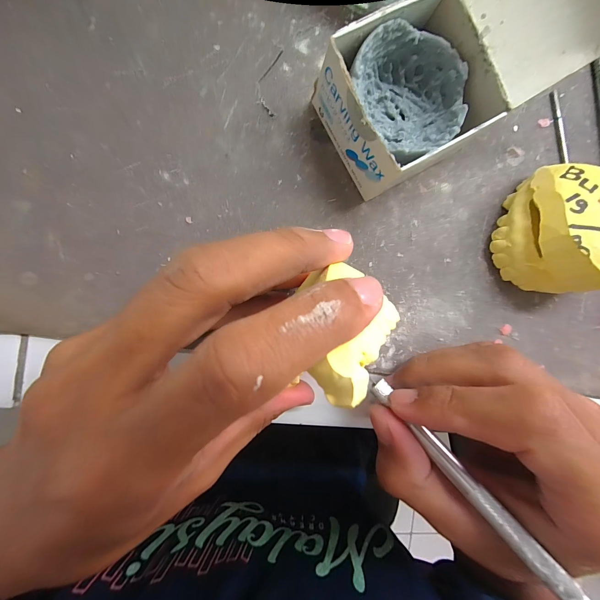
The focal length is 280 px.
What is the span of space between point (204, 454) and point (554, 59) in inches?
7.95

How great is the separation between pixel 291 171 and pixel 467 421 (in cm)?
12.4

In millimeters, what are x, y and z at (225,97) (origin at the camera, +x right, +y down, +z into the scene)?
(-34, -93, 129)

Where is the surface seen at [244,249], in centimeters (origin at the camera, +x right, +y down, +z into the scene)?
(-1.4, -1.3, 7.3)

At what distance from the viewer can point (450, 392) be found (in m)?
0.097

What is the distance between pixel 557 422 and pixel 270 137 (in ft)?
0.489

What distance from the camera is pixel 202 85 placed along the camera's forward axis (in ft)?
0.417

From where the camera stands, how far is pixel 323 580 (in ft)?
0.670

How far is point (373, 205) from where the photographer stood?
14.1cm

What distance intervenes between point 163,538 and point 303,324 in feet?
0.832

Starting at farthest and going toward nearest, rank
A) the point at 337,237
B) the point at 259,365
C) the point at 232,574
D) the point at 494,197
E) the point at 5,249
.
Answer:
1. the point at 232,574
2. the point at 494,197
3. the point at 5,249
4. the point at 337,237
5. the point at 259,365

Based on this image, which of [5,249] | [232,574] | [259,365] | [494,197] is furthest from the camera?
[232,574]

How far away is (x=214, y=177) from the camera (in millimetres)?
130

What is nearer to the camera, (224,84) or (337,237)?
(337,237)

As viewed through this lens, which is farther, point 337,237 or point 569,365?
point 569,365

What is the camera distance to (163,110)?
0.125 m

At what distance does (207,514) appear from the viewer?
0.236 metres

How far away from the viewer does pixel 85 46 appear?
0.391ft

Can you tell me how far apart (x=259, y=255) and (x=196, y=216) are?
7.0cm

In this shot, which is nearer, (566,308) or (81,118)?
(81,118)

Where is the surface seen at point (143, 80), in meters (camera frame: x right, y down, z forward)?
(-0.068, -0.096, 0.123)

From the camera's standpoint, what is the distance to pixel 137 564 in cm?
19.1

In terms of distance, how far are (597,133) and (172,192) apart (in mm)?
232
